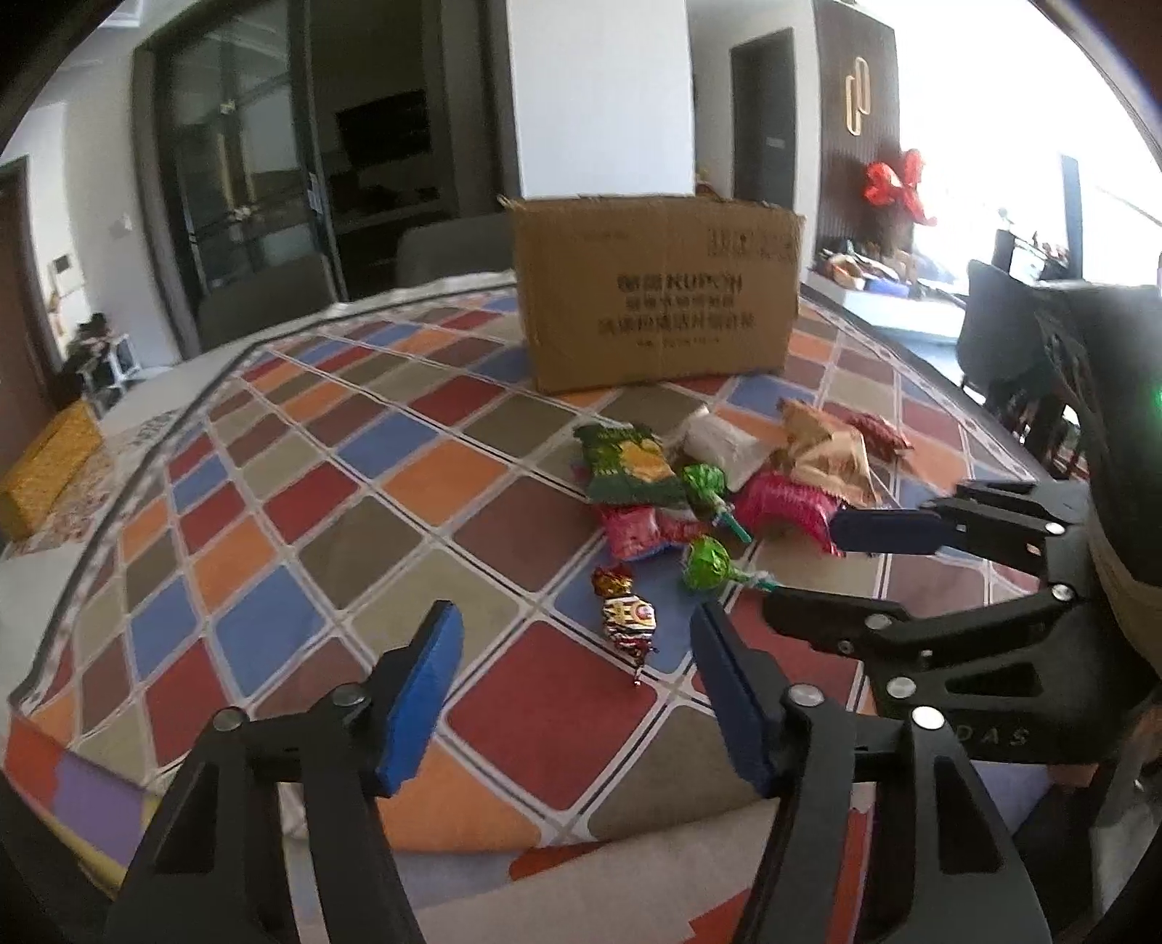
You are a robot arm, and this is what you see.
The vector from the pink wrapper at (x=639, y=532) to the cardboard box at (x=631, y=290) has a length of 18.5 cm.
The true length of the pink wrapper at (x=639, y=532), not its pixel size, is 5.0 cm.
